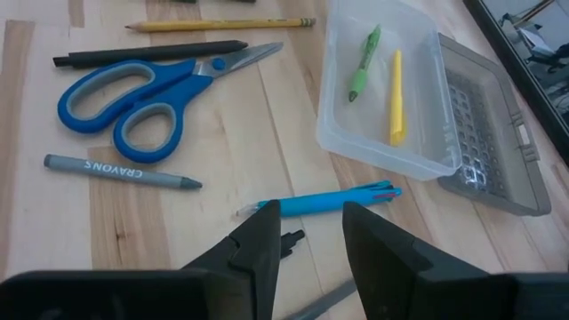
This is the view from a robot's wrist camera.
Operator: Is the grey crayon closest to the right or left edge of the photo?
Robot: Left
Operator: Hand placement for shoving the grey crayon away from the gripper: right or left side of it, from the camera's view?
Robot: Right
